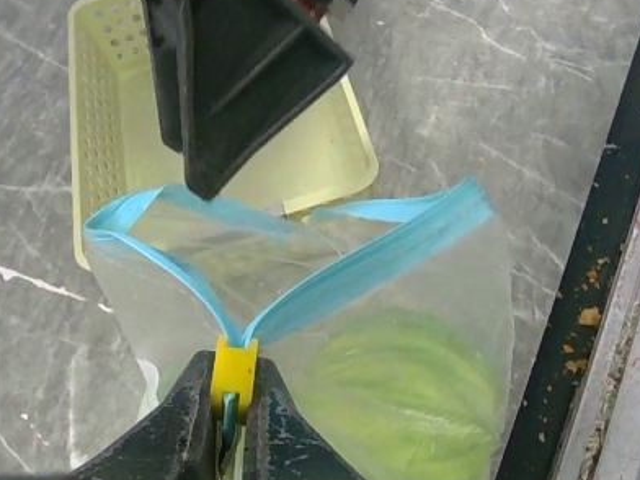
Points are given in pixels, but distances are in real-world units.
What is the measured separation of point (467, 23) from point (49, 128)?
0.400m

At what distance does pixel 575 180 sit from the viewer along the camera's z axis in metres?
0.484

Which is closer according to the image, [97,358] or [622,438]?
[622,438]

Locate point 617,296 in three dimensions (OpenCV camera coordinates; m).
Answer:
(0.194, 0.038, 0.431)

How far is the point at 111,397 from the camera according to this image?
1.473ft

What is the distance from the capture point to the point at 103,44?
59.0 centimetres

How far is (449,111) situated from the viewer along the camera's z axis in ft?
1.762

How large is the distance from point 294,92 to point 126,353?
293 mm

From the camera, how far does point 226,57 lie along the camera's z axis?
23.4 centimetres

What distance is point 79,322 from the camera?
488mm

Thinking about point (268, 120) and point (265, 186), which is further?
point (265, 186)

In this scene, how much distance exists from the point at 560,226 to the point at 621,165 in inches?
3.14

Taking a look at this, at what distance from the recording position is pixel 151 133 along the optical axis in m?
0.577

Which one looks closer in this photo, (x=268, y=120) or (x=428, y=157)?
(x=268, y=120)

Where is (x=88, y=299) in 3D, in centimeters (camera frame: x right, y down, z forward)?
(-18.6, 4.8, 49.8)

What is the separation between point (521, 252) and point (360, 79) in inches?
8.50

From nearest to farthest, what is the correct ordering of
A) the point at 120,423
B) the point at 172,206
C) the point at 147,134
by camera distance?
1. the point at 172,206
2. the point at 120,423
3. the point at 147,134

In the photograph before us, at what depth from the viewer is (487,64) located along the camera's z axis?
1.828ft

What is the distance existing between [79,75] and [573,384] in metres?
0.449

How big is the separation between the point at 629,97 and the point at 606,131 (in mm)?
44

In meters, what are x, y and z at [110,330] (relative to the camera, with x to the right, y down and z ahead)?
(-0.163, 0.070, 0.480)

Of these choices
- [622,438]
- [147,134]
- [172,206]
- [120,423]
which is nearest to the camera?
[172,206]

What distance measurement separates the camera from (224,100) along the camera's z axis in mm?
241
